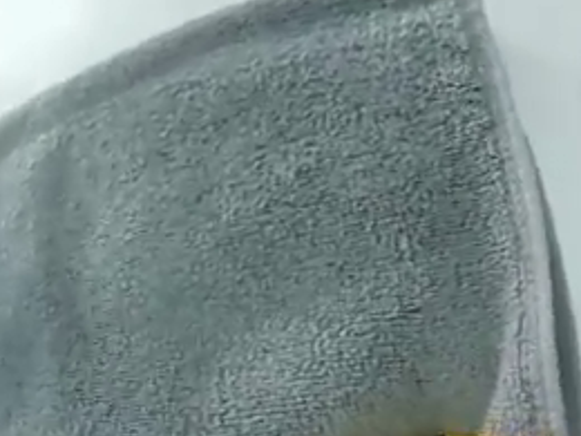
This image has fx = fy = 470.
how far away is pixel (30, 157) from pixel (562, 226)
Answer in millimeters. A rough figure will do. Answer in JSON.
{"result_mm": 198}

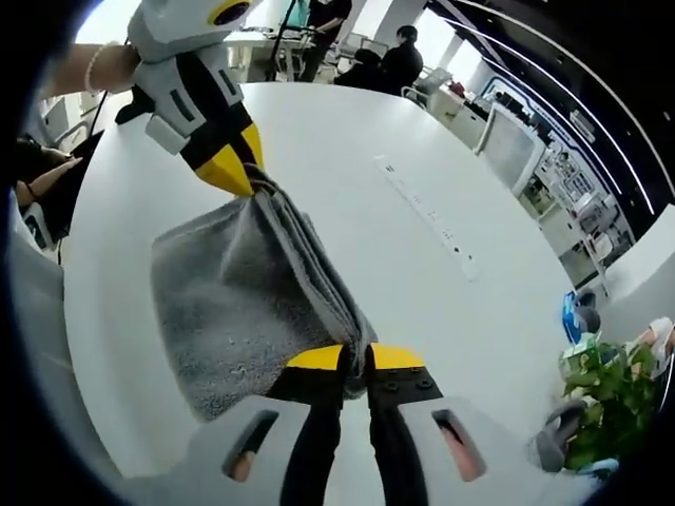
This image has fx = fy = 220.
how far away is pixel (192, 155) from pixel (405, 290)
Answer in millimeters. A rough figure will do. Answer in JSON.
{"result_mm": 254}

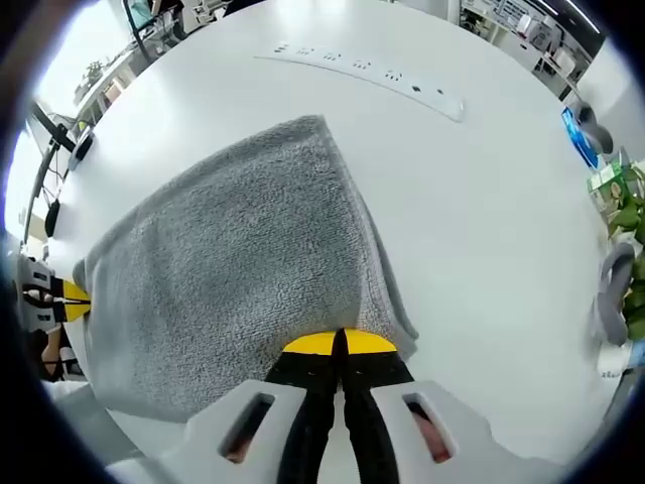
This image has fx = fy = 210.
how far away is pixel (305, 279) from pixel (240, 205)
Answer in millimeters. A rough figure will do. Answer in JSON.
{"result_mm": 65}

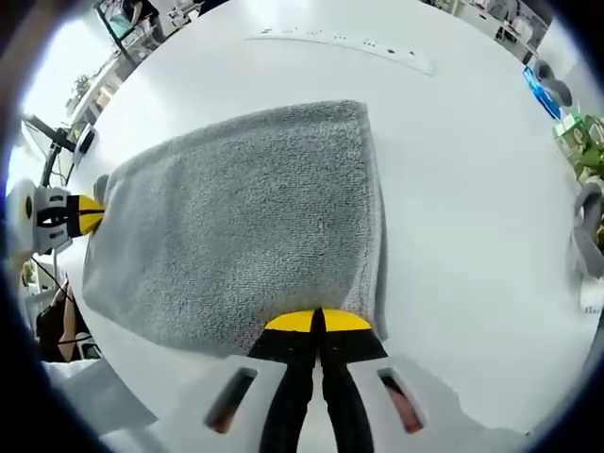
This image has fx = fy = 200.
how far away is pixel (345, 341) from pixel (386, 126)
Answer in millimeters. A rough figure will do. Answer in JSON.
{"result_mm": 157}

